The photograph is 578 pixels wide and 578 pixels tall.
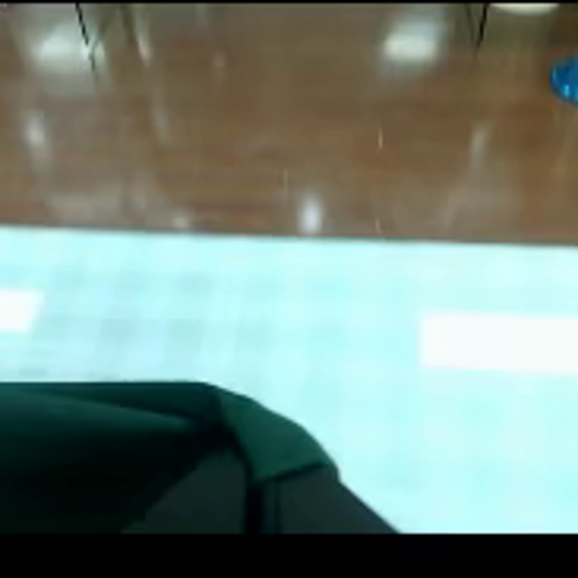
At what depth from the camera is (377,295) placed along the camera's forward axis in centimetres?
78.6

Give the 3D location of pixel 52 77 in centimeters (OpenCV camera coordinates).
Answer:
(-35.3, -31.6, 107.1)

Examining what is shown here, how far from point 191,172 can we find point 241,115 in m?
0.130

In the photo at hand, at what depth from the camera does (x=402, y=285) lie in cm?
79.4

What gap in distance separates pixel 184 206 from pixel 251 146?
0.442 feet

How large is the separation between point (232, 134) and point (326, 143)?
0.420 feet

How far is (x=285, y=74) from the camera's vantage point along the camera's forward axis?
105.7 centimetres

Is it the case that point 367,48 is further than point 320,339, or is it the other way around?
point 367,48

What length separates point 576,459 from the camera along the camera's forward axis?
659 millimetres

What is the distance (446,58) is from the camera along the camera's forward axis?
3.493ft

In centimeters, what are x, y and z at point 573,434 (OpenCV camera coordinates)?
(25.9, 13.3, 67.4)

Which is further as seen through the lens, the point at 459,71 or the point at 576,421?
the point at 459,71

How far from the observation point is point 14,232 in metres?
0.862

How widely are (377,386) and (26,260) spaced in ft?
1.415

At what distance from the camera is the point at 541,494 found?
63.9 centimetres

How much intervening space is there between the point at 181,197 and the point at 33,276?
204mm

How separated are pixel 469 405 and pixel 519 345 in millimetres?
88

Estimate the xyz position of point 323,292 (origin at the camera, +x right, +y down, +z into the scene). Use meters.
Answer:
(0.038, 0.004, 0.792)

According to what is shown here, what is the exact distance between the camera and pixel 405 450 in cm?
67.4

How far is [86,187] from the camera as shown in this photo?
91.1 cm

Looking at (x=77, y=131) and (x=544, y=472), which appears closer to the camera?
(x=544, y=472)
